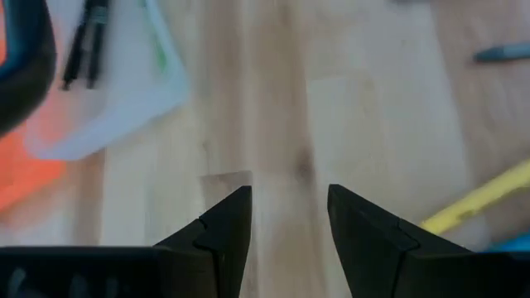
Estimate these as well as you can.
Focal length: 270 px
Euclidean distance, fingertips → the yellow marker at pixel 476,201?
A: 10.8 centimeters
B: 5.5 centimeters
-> A
